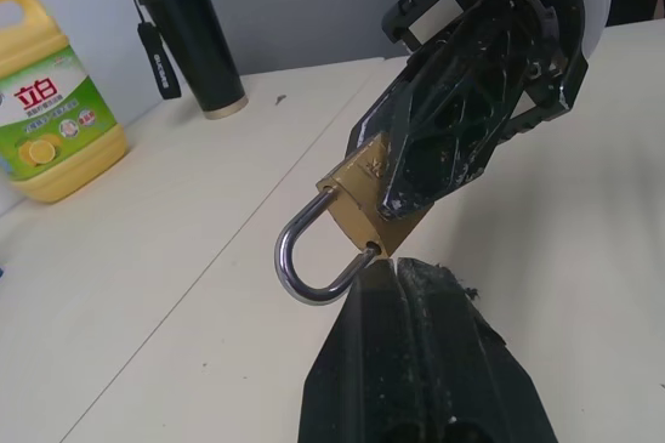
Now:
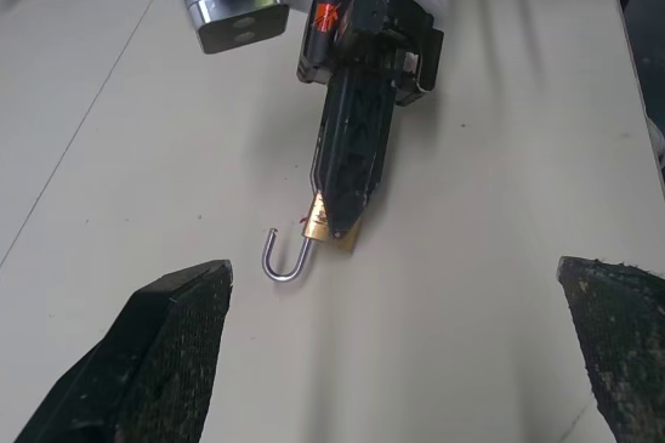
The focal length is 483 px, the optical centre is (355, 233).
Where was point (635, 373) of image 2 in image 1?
on the gripper
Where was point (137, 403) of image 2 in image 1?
on the gripper
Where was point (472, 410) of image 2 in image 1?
out of view
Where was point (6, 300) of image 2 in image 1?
[104, 423]
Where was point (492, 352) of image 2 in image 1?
out of view
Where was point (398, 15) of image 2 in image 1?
moved
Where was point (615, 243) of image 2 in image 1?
out of view
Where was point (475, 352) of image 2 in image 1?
out of view
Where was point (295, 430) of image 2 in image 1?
out of view
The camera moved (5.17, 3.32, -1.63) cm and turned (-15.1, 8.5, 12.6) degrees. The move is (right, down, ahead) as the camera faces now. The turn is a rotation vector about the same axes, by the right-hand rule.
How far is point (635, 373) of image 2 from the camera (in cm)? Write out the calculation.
Same point in image 1: it moves with the camera, so can't triangulate
Estimated depth ≈ 7.5 cm
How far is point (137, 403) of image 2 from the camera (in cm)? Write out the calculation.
Same point in image 1: it moves with the camera, so can't triangulate
Estimated depth ≈ 6.1 cm
